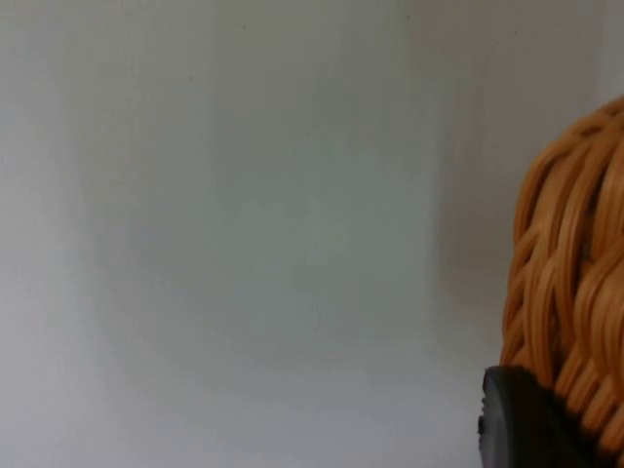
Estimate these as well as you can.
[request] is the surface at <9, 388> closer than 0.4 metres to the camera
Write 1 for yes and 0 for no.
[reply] 1
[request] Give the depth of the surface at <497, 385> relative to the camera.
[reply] Roughly 0.131 metres.
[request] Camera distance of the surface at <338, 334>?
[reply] Roughly 0.245 metres.
